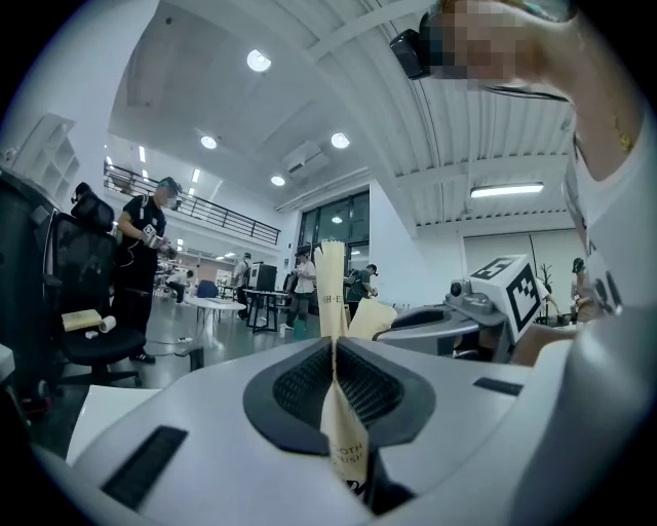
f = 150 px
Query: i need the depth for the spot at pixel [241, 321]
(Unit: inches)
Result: 116.7 inches or so.
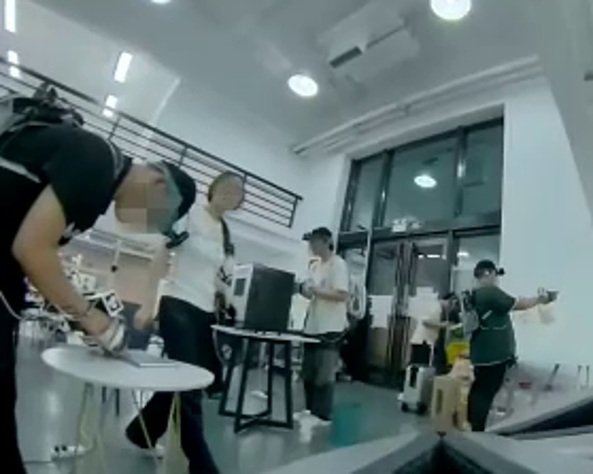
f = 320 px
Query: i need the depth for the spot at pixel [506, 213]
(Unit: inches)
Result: 130.3 inches or so.
